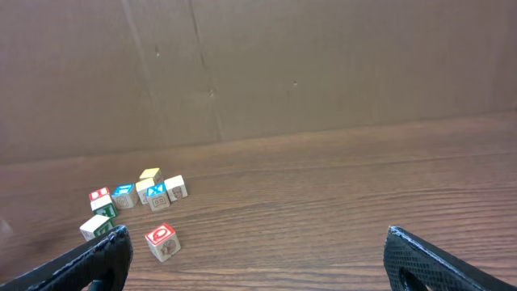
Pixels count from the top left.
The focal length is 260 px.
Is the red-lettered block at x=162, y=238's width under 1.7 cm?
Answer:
No.
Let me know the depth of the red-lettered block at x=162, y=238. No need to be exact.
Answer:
33 cm.
